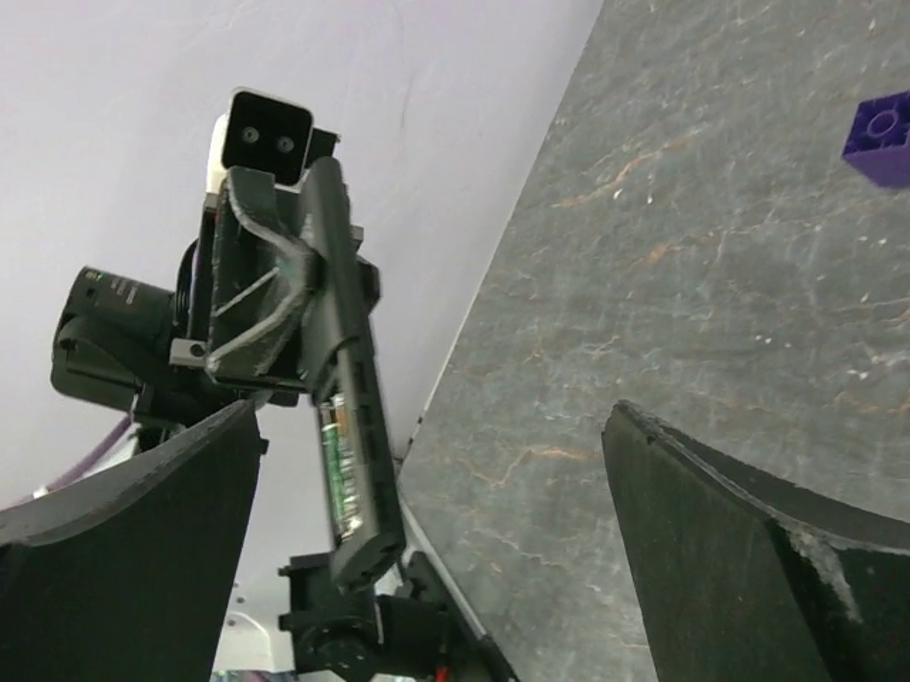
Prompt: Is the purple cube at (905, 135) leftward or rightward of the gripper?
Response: right

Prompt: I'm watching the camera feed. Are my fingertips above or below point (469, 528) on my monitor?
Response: above

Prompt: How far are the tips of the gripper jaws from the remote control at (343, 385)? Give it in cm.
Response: ~3.5 cm

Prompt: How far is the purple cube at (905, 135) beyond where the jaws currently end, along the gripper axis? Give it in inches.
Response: ~7.2 in

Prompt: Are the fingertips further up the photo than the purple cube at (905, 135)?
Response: no

